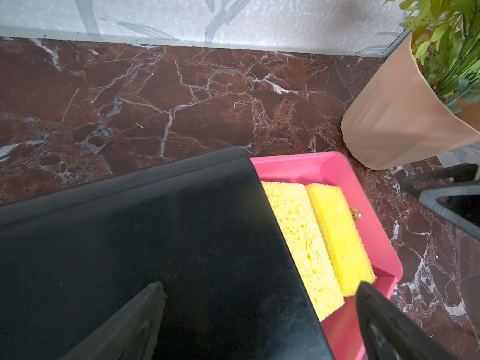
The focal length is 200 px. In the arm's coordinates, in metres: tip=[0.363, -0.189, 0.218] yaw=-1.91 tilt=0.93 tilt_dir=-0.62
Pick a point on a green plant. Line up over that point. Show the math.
Green plant: pixel (466, 34)
Going straight down, the gripper lands at: (244, 290)
Gap right in the picture: about 0.291 m
Gap up in the picture: about 0.285 m
Picture right, in the arm's axes = (cos(yaw), sin(yaw)) = (cos(-1.91), sin(-1.91)) = (-0.333, -0.943)
Picture up, in the arm's axes = (-sin(yaw), cos(yaw)) = (0.943, -0.333)
Move = gap right * picture right + gap up * picture up = 0.291 * (-0.333, -0.943) + 0.285 * (0.943, -0.333) = (0.172, -0.369) m
New position = tip + move = (0.363, -0.189) + (0.172, -0.369) = (0.535, -0.558) m
Distance to move = sqrt(0.172^2 + (-0.369)^2) = 0.407 m
Lined up already (within 0.02 m)? 0.407 >= 0.02, so no
